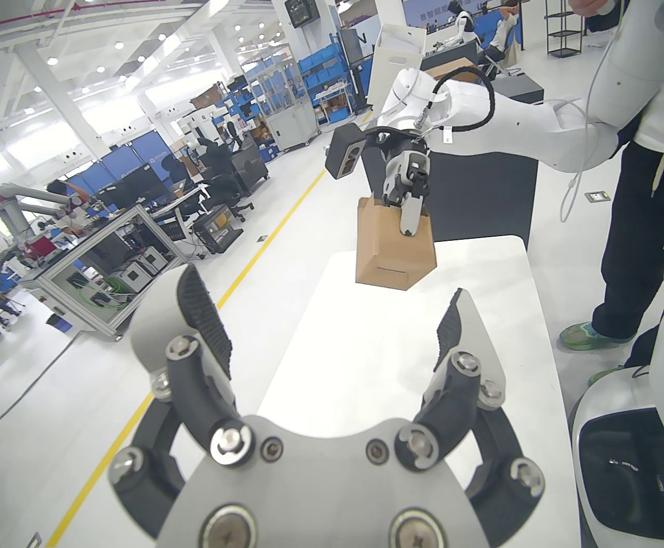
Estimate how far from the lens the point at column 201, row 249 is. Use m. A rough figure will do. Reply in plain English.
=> 3.2 meters from the camera.
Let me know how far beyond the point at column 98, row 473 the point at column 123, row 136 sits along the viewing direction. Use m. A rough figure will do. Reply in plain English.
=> 4.5 meters more distance.
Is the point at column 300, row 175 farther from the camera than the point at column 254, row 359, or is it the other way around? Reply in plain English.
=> It's the point at column 300, row 175.
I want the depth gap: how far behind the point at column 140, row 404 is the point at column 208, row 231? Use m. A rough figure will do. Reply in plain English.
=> Something like 1.2 meters.
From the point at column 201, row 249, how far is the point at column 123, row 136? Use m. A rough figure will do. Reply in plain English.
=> Just about 5.4 meters.
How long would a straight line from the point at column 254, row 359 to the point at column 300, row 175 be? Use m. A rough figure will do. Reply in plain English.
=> roughly 3.4 meters
